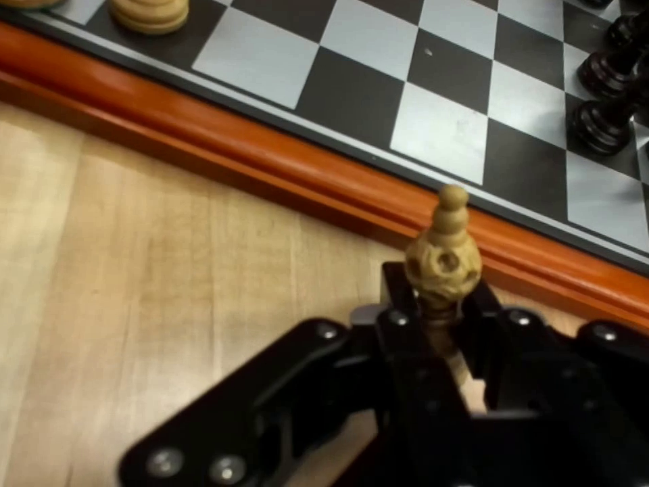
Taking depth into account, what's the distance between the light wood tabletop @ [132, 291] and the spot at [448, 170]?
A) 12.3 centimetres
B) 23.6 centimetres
A) 12.3 centimetres
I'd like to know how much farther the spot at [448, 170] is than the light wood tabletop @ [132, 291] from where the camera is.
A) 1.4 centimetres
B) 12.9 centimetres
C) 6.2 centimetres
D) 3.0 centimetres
D) 3.0 centimetres
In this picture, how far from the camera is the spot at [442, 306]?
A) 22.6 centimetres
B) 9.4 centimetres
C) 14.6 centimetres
C) 14.6 centimetres
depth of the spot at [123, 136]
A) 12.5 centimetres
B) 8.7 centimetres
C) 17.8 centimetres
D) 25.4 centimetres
C) 17.8 centimetres
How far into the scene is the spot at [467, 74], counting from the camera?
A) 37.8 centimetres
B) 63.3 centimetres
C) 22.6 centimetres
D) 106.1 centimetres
C) 22.6 centimetres
